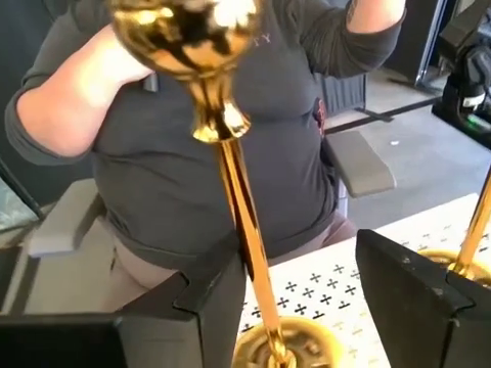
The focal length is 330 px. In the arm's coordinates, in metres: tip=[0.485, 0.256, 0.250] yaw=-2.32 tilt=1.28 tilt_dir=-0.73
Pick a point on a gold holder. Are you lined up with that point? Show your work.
Gold holder: pixel (259, 271)
Where the gripper would land if it went straight down: (311, 358)
Gap right in the image ≈ -0.015 m
Gap up in the image ≈ -0.013 m (measured in the arm's xy plane; from this camera angle, the point appears above the landing spot)
Image right, in the arm's axes = (cos(yaw), sin(yaw)) = (cos(-2.32), sin(-2.32)) = (-0.681, -0.732)
Image up, in the arm's axes = (-sin(yaw), cos(yaw)) = (0.732, -0.681)
Move = gap right · image right + gap up · image up = -0.015 · (-0.681, -0.732) + (-0.013) · (0.732, -0.681) = (0.001, 0.020) m
Goal = tip + move = (0.485, 0.256) + (0.001, 0.020) = (0.486, 0.276) m
Length of the move = √(0.001² + 0.020²) = 0.02002 m
Lined up (within 0.02 m)? 0.02002 ≥ 0.02, so no
